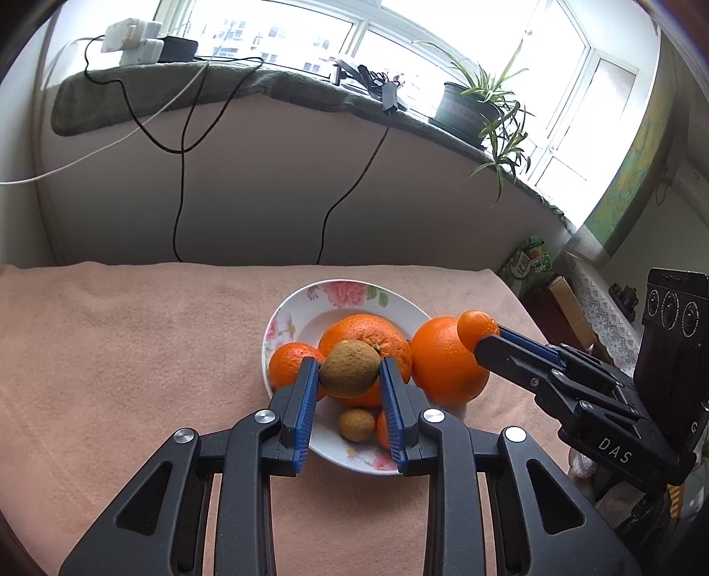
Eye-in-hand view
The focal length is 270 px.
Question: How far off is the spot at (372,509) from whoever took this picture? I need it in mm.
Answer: About 148 millimeters

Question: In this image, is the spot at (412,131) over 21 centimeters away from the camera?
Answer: Yes

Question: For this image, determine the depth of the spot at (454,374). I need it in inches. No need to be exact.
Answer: About 7 inches

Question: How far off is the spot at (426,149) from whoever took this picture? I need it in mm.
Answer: About 403 millimeters

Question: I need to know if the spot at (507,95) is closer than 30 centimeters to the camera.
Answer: No

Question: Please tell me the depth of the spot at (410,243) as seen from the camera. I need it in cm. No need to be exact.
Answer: About 56 centimeters

